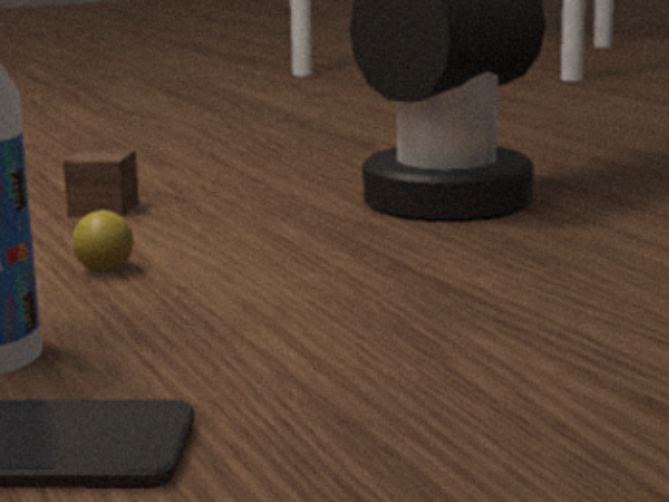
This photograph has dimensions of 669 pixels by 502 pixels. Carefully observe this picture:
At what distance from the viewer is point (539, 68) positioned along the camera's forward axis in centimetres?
164.6

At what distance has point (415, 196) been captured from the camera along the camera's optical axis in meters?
0.848

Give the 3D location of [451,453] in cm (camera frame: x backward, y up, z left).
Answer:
(-49.4, -8.5, -4.9)

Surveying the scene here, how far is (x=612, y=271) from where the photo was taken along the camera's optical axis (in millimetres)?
732

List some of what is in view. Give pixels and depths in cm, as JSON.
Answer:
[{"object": "ball", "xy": [102, 242], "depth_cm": 72.8}, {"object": "cube", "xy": [100, 182], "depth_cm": 87.9}, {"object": "phone", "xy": [14, 445], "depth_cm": 48.9}]

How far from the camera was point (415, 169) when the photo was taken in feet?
2.839

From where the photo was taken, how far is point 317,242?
31.82 inches

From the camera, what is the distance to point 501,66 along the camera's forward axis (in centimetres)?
85.9

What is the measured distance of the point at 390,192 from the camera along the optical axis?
861 mm

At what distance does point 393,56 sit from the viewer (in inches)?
33.22
